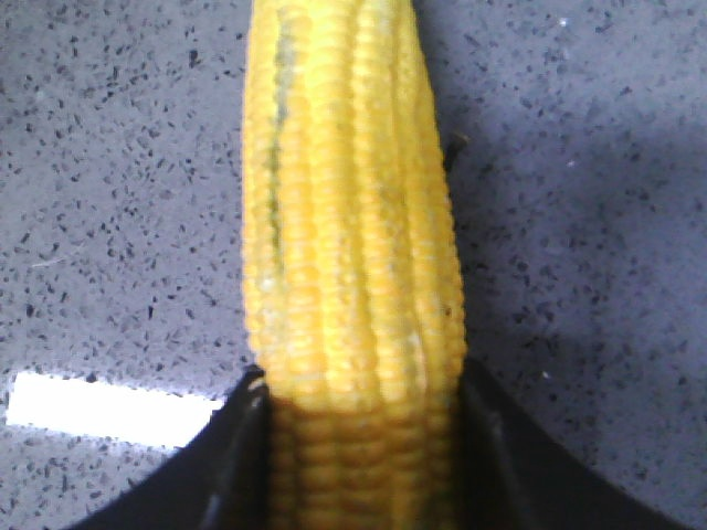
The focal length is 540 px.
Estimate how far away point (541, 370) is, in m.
0.14
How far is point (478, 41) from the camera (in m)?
0.16
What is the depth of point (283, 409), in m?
0.10
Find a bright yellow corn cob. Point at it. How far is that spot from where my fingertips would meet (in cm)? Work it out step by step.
Where the fingertips would meet: pixel (360, 400), depth ~ 11.7 cm
Bright yellow corn cob: pixel (351, 282), depth ~ 9.6 cm
Forward = object depth - fingertip depth = 9.6 - 11.7 = -2.1 cm
Right of the fingertips ~ -0.2 cm
Down from the fingertips ~ -2.7 cm
Total distance = sqrt(forward**2 + right**2 + down**2) = sqrt((-2.1)**2 + (-0.2)**2 + (-2.7)**2) = 3.4 cm
